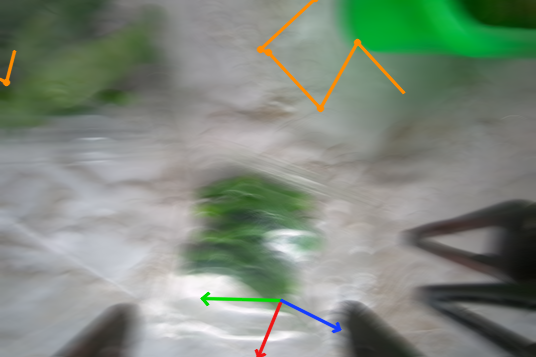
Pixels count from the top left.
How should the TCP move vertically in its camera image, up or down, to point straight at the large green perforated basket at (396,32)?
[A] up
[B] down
A
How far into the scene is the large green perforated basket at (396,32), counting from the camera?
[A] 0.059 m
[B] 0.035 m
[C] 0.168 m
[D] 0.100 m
C
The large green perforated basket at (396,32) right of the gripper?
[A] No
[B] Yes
B
